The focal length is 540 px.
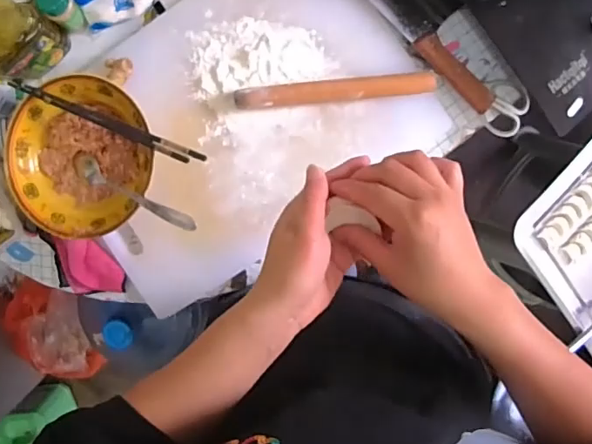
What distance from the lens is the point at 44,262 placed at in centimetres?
67.5

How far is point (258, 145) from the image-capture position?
2.078ft

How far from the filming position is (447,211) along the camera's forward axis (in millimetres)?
362

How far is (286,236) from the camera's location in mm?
368

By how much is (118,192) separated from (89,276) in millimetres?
127

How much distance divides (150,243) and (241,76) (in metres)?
0.236

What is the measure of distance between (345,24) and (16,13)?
38.2 cm

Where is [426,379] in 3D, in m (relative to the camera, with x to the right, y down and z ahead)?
(0.099, 0.121, 0.387)

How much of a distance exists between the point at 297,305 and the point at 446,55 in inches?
15.26

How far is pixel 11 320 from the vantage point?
3.523ft

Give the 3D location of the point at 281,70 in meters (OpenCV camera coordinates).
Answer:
(-0.017, -0.177, 0.614)

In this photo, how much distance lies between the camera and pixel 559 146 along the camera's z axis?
3.562 ft

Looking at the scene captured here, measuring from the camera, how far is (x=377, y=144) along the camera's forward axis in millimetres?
644

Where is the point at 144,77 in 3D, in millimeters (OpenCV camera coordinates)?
(-187, -177, 630)

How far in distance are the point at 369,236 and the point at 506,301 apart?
11.1cm

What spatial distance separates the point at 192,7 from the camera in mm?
611

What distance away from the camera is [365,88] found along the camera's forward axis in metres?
0.599
